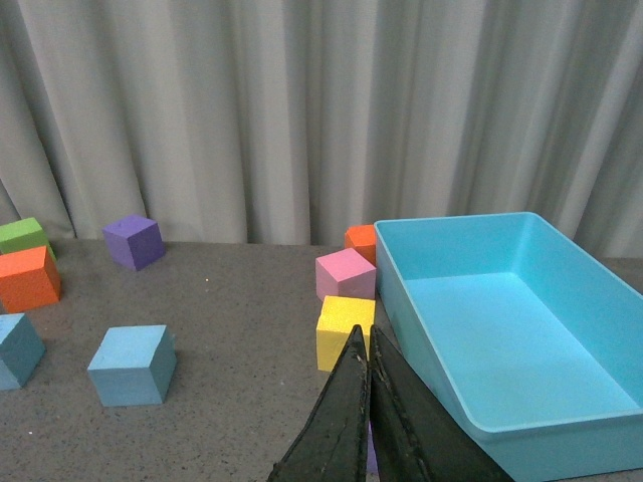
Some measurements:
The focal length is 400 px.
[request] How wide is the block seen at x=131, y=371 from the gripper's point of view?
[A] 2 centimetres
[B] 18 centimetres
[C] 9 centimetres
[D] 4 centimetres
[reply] C
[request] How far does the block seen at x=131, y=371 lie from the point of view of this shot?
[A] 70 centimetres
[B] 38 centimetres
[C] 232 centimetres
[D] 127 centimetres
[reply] B
